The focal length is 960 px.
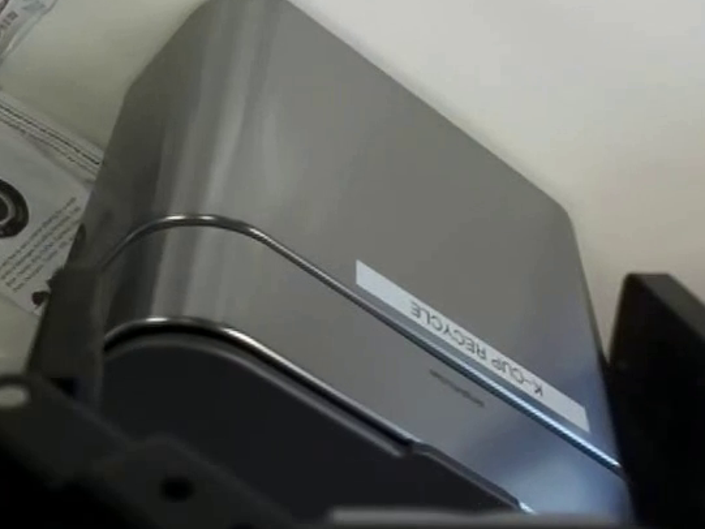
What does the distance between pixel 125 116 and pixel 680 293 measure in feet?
1.112

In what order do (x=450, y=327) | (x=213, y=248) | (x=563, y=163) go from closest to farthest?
(x=213, y=248)
(x=450, y=327)
(x=563, y=163)

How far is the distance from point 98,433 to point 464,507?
0.245 metres

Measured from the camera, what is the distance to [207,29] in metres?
0.414

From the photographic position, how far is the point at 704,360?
14.4 cm

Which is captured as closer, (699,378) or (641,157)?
(699,378)

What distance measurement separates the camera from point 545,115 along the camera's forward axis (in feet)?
1.594

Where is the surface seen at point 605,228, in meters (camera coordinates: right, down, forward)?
(0.129, -0.020, 0.533)

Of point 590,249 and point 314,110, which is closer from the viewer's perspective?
point 314,110

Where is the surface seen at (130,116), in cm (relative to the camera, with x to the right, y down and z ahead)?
(-10.3, -6.9, 43.5)

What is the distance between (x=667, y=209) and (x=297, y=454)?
28.7 cm

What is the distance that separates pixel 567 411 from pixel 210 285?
166mm

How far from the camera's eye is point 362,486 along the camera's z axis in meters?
0.326

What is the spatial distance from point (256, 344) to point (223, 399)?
2.3 centimetres

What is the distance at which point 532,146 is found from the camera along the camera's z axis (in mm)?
497

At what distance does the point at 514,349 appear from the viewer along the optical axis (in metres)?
0.394

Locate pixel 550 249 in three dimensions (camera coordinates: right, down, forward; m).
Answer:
(0.090, -0.008, 0.475)

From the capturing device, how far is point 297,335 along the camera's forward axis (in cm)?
30.5

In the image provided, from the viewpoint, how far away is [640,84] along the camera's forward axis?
1.557ft

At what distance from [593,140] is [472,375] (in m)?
0.181

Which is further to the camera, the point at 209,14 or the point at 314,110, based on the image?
the point at 209,14

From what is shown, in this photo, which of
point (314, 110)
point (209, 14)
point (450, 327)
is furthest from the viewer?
point (209, 14)

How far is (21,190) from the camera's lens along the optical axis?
0.516m
